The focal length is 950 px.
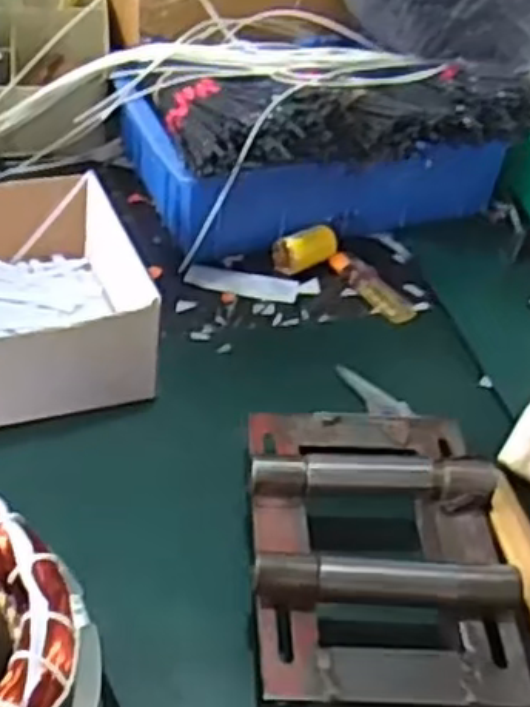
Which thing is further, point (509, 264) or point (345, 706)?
point (509, 264)

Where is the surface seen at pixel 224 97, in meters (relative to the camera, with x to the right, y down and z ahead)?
(-0.034, -0.200, 0.756)

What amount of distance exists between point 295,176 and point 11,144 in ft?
0.91

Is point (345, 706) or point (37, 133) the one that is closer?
point (345, 706)

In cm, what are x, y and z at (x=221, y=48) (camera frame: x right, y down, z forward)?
(-3.9, -25.4, 80.7)

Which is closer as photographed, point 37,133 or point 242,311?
point 242,311

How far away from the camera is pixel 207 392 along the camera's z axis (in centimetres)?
65.7

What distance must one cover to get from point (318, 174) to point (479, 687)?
0.43 meters

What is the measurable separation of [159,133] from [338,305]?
197 mm

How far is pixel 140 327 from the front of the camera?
593mm

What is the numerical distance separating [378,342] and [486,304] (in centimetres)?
9.9

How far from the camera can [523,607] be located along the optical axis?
51.8 centimetres

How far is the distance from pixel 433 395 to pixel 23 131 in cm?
45.5

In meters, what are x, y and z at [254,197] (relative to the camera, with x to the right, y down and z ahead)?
(-0.010, -0.125, 0.777)

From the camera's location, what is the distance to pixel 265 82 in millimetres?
787

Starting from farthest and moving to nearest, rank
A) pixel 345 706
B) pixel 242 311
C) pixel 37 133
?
pixel 37 133 > pixel 242 311 > pixel 345 706

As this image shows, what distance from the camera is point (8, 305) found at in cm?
67.1

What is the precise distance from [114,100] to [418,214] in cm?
27.7

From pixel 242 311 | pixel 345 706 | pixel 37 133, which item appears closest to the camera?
pixel 345 706

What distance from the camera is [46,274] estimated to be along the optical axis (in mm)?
716

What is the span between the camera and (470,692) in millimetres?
474

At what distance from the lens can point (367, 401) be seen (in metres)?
0.65

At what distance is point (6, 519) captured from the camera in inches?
13.10
